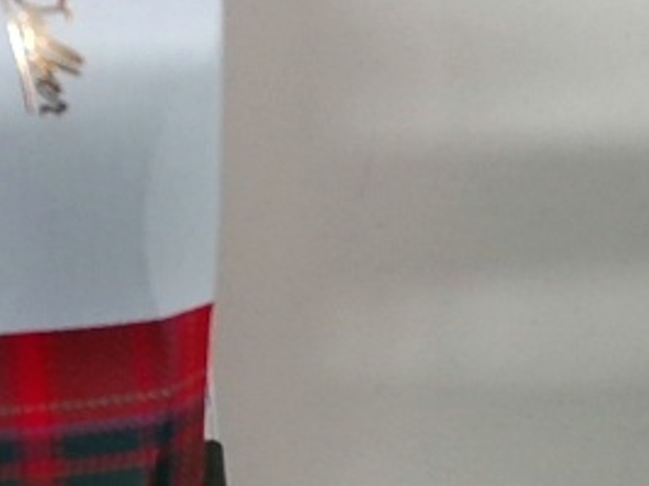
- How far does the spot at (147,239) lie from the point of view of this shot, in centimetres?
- 11 centimetres
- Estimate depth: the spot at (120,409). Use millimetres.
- 111 millimetres
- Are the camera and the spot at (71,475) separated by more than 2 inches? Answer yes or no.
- Yes
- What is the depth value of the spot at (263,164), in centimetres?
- 22 centimetres
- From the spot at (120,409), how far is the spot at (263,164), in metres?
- 0.12 metres
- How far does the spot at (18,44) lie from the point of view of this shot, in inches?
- 4 inches
